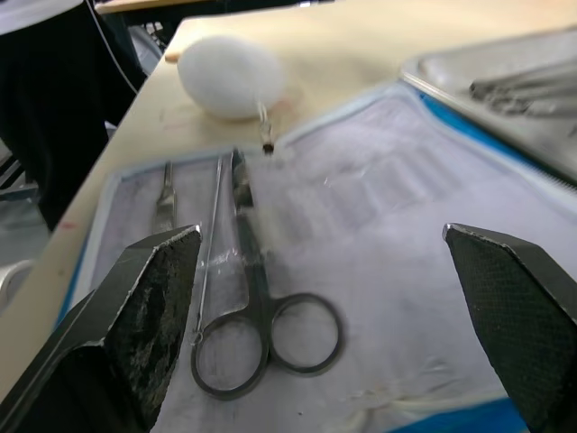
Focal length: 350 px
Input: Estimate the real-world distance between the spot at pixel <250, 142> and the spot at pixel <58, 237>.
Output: They're about 11.3 centimeters apart.
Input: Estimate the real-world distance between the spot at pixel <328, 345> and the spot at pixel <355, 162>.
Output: They're about 9.4 centimeters apart.
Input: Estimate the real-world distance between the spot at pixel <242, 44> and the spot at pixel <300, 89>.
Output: They're about 5.6 centimeters apart.
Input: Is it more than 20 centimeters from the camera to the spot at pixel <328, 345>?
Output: no
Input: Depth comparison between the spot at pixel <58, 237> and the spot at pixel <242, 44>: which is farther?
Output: Farther: the spot at pixel <242, 44>
